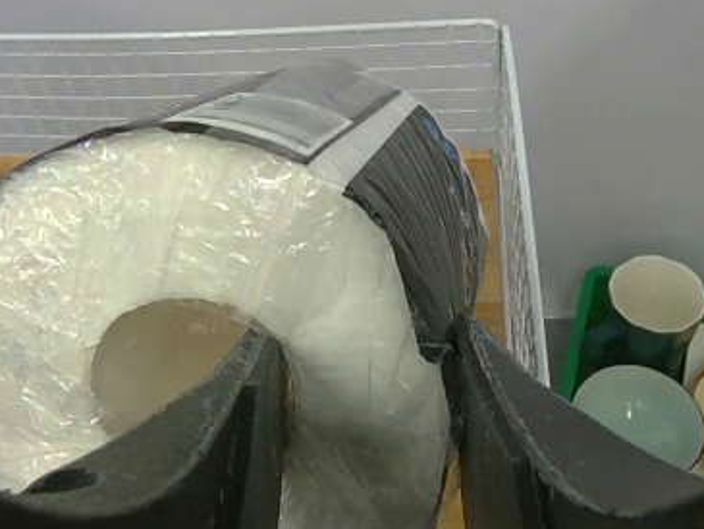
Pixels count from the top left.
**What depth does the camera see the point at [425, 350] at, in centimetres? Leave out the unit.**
13

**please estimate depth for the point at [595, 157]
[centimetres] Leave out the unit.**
66

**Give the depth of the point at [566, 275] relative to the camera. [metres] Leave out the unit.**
0.78

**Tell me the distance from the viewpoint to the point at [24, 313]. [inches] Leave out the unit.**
5

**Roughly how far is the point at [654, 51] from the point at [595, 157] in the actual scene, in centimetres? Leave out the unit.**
11

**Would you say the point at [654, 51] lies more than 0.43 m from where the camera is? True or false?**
True.

